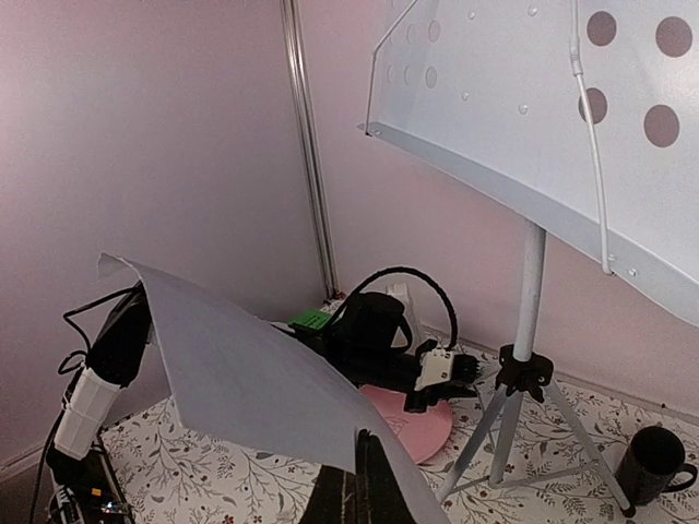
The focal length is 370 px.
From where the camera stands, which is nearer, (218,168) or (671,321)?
(671,321)

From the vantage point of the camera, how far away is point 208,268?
2.651 ft

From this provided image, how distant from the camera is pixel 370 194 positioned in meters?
0.853

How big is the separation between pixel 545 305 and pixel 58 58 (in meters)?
1.023

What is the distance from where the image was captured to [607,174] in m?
0.151

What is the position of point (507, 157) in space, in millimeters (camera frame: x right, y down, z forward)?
(101, -66, 220)

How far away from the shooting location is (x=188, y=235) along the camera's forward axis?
75.6cm

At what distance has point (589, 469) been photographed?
1.383ft

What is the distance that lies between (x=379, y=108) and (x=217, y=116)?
1.619ft

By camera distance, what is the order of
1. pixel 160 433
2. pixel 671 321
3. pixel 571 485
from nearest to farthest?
pixel 571 485 < pixel 671 321 < pixel 160 433

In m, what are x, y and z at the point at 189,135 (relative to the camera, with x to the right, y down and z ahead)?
(-0.340, -0.261, 0.704)

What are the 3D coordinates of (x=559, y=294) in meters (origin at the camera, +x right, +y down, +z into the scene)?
(0.380, 0.062, 0.605)

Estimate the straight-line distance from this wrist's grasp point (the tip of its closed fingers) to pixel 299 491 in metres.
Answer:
0.499

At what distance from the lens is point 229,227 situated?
82.6cm

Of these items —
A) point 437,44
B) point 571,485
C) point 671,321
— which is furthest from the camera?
point 671,321

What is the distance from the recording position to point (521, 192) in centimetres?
20.4

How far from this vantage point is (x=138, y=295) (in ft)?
1.196

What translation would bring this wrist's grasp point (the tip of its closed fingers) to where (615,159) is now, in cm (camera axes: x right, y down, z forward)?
(12.7, -10.1, 5.2)

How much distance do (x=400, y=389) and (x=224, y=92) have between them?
27.31 inches

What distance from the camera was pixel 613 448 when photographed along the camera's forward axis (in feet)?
1.447

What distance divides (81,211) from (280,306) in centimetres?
56.4

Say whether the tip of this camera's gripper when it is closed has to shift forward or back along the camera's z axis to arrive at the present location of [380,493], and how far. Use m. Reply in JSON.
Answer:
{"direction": "back", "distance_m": 0.029}

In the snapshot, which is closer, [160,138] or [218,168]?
[160,138]

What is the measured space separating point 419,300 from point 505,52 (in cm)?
70.3

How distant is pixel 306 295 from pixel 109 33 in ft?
2.690

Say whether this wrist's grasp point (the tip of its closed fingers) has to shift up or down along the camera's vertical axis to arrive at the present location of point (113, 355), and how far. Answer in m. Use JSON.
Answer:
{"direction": "down", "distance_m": 0.058}

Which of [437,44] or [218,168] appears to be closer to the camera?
[437,44]
